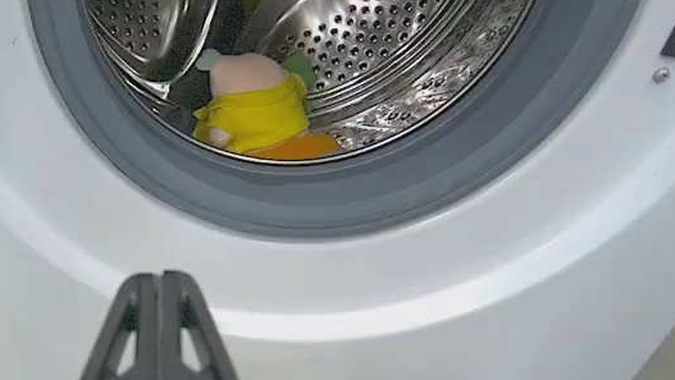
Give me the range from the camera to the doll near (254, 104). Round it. approximately 0.58 m
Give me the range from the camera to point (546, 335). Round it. approximately 0.50 m
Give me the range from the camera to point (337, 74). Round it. approximately 0.80 m
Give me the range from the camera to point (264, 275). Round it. approximately 0.46 m
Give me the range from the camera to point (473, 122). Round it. approximately 0.46 m
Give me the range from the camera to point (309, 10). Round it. approximately 0.75 m
